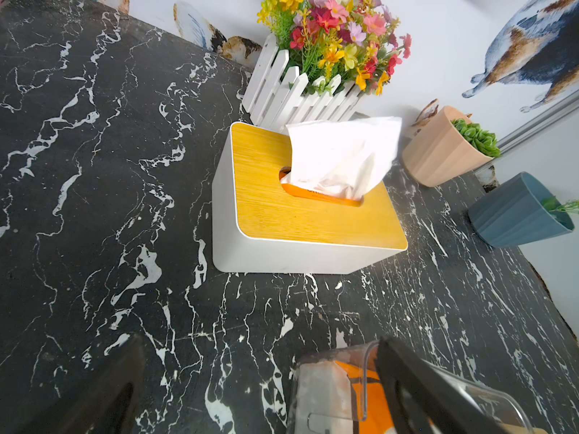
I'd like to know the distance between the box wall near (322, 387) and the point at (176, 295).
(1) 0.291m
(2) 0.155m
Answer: 2
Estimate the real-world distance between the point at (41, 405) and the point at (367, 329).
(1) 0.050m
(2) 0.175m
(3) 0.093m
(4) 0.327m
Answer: 4
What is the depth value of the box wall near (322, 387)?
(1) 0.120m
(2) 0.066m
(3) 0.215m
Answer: 3
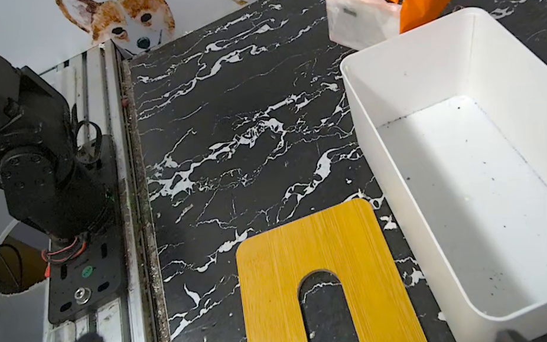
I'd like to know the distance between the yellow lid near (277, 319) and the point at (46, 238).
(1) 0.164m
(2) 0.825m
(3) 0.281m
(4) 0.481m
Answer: 3
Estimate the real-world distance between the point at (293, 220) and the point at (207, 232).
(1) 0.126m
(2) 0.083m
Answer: 2
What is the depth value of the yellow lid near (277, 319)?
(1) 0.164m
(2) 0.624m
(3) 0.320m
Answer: 3
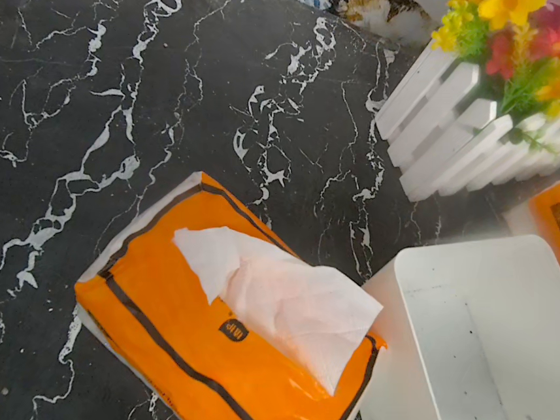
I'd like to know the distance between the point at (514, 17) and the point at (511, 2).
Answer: 0.008m
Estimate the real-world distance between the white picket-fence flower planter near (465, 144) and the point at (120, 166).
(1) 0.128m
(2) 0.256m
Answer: 2
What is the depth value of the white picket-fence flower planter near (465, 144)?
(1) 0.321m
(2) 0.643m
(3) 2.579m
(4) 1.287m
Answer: 1
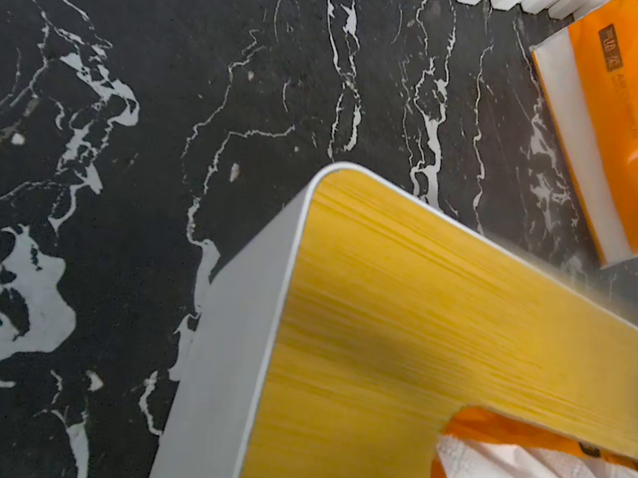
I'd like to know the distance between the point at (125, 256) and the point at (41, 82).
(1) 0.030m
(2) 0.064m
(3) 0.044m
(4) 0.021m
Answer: 2
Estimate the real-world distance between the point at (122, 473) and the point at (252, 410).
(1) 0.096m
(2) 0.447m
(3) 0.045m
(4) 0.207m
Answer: 1
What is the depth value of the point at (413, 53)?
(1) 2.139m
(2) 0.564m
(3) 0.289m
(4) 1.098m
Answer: 3
